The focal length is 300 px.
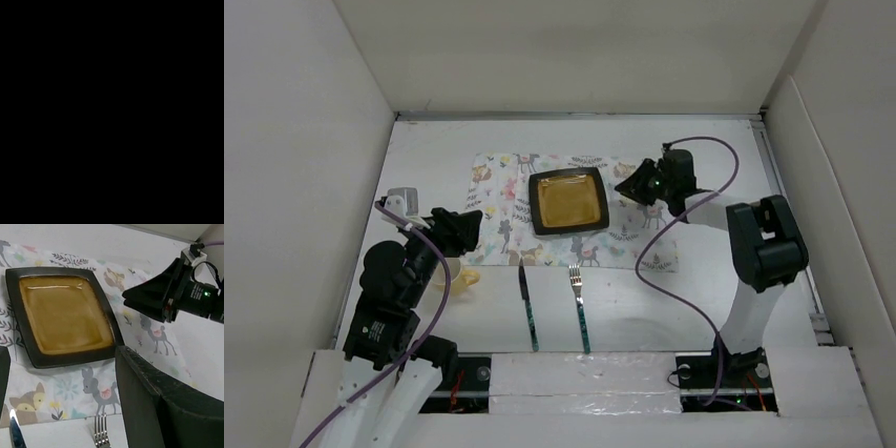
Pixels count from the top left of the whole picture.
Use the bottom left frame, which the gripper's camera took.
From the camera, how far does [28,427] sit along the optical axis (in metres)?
0.41

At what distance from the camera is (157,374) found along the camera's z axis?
10.7cm

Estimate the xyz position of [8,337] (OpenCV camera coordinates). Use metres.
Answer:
(-0.163, 0.003, 0.452)

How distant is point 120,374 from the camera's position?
0.445ft

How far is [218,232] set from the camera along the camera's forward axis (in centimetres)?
100.5

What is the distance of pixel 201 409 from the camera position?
2.86 inches

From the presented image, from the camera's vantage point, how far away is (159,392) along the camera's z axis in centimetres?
8.9

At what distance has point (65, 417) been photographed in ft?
1.47

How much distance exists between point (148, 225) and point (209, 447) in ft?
3.04

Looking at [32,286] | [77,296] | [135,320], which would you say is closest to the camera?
[32,286]

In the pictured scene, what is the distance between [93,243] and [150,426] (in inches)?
26.15

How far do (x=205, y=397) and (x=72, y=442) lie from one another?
15.06 inches

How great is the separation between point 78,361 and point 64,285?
0.16m

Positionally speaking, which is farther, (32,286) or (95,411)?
(32,286)

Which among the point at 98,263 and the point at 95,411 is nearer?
the point at 95,411

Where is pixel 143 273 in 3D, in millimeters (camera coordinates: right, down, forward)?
(76, -156, 749)

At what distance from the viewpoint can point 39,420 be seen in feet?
1.38
